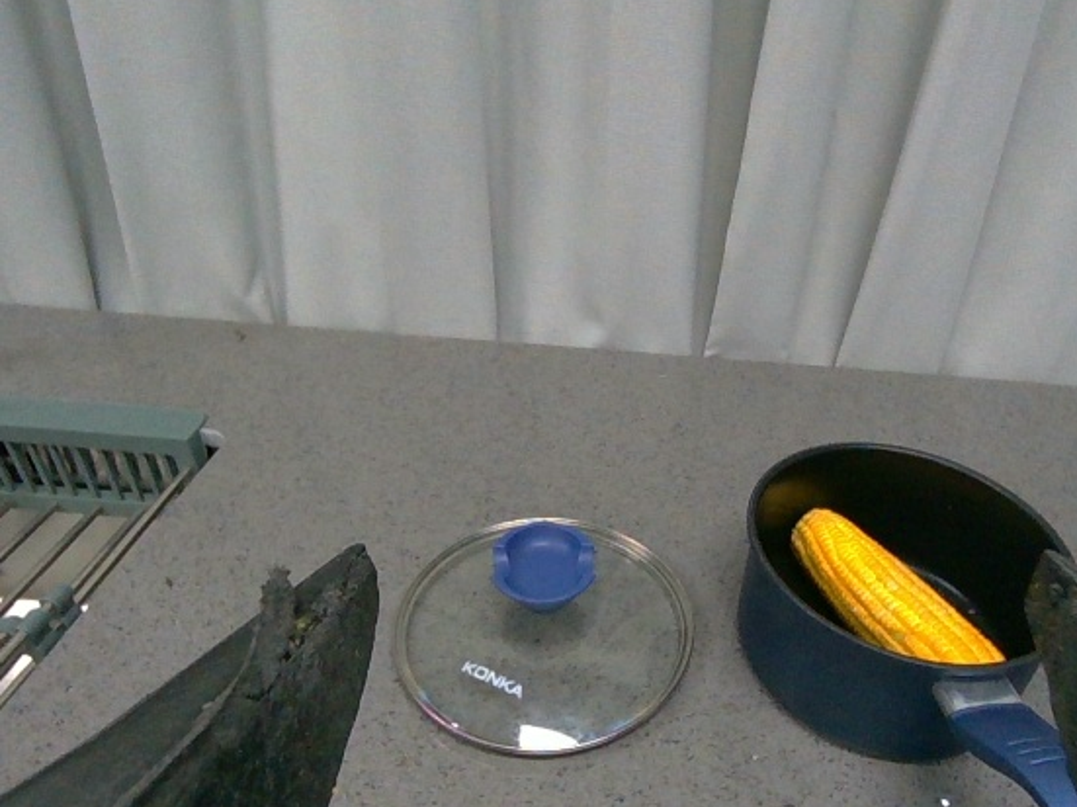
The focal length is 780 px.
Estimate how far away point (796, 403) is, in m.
0.679
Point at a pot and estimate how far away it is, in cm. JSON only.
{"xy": [974, 542], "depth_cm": 46.1}
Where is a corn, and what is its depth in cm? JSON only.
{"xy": [870, 587], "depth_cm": 40.7}
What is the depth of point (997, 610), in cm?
45.1
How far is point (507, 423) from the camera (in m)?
0.626
